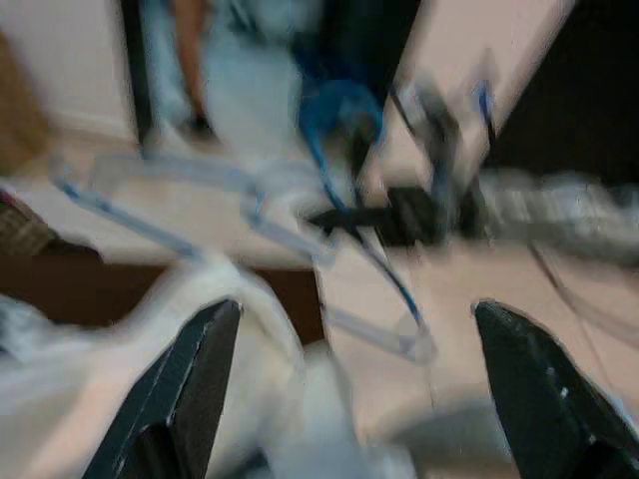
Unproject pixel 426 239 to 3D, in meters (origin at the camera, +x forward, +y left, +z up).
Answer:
(0.330, -0.084, 0.000)

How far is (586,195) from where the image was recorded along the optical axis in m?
0.322

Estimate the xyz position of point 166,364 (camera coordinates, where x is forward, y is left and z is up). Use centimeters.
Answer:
(7.7, 3.0, -2.4)

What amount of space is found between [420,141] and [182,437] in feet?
0.953

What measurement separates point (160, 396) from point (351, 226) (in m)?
0.274

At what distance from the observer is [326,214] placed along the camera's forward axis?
0.334m

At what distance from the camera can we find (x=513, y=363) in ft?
0.290

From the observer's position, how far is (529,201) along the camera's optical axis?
12.91 inches

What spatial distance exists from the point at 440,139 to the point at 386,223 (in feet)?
0.256

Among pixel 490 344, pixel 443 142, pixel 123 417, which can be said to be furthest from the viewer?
pixel 443 142

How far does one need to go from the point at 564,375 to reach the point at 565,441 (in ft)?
0.037

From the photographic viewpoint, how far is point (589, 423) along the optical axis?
0.068 m

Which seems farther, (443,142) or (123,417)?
(443,142)

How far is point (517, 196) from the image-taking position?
0.329 meters

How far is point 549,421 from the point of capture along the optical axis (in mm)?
76

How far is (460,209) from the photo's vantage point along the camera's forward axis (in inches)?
12.89

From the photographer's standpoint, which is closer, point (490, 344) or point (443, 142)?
point (490, 344)

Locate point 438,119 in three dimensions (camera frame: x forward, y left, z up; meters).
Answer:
(0.301, -0.086, 0.090)

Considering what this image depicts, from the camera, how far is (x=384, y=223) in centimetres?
33.5

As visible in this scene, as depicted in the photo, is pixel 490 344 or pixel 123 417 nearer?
pixel 123 417

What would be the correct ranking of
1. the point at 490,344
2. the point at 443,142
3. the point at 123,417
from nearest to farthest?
the point at 123,417, the point at 490,344, the point at 443,142
